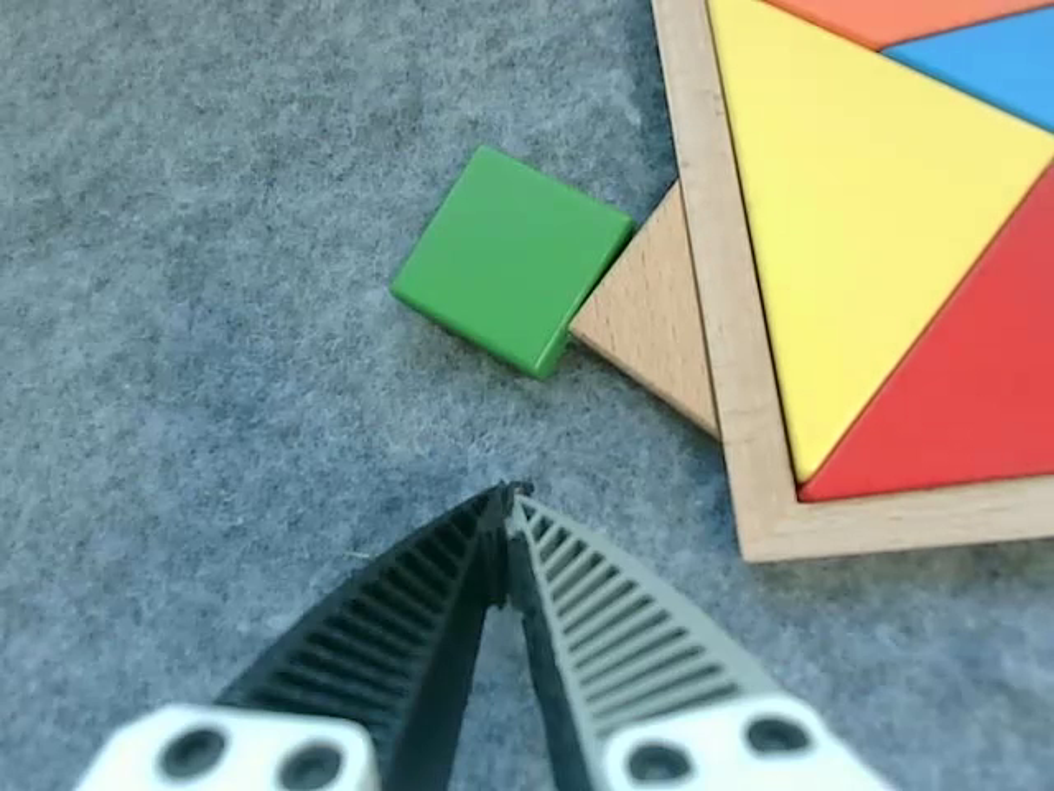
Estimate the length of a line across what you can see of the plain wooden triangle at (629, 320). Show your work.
Physical size ≈ 2.4 cm
Edges: (570, 330), (699, 309)
Size in pixels = √((699 − 570)² + (330 − 309)²) = 131 px
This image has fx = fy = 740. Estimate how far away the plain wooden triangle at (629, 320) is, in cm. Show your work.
Depth = focal length × physical size ÷ size in pixels = 740 × 2.4 ÷ 131 = 13.6 cm
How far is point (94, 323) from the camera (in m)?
0.18
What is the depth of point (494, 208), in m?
0.15
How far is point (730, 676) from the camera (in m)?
0.09
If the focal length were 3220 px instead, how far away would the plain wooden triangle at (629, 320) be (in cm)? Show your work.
Depth = focal length × physical size ÷ size in pixels = 3220 × 2.4 ÷ 131 = 59.0 cm
